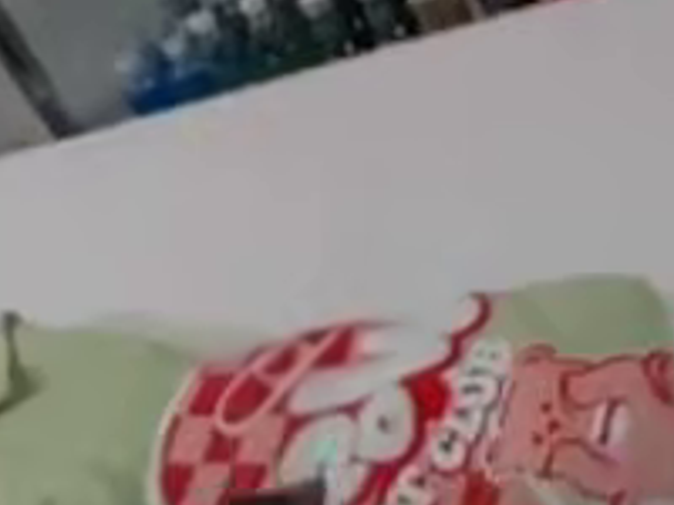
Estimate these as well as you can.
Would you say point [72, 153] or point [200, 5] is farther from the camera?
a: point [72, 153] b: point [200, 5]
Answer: b
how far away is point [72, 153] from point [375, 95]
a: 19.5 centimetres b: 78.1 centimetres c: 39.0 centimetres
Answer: a
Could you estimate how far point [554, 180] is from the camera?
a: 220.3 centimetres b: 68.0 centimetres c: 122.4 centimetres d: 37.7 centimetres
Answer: d
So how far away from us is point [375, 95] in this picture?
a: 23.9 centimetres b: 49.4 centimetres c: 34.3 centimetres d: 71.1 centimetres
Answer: b
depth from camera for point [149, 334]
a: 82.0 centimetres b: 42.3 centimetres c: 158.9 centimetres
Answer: b
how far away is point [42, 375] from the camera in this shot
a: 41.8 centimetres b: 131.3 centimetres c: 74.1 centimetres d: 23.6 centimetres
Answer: a
